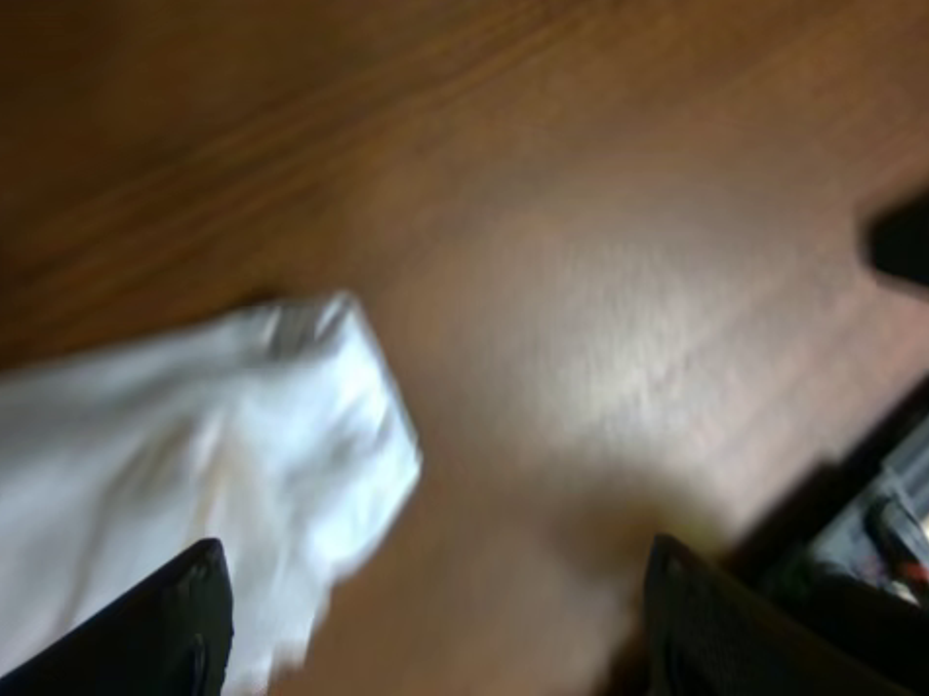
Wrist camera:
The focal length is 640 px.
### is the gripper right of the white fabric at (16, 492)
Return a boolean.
True

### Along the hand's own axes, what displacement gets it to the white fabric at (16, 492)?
6.4 inches left, 3.3 inches down, 4.7 inches forward

